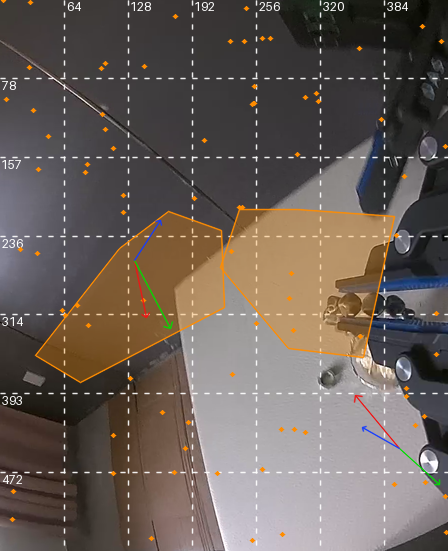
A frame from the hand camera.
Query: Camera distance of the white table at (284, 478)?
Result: 17.1 cm
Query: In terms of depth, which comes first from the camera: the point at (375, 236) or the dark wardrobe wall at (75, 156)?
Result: the point at (375, 236)
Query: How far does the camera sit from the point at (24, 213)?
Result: 60.1 cm
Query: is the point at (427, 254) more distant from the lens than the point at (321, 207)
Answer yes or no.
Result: no
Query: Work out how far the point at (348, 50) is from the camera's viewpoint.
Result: 46.5 cm
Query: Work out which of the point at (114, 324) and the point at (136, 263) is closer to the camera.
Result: the point at (136, 263)
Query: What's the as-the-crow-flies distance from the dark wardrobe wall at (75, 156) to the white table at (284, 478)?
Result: 64.7 cm
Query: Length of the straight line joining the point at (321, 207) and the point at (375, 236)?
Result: 6.6 cm
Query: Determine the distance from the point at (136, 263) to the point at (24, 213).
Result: 32.7 cm
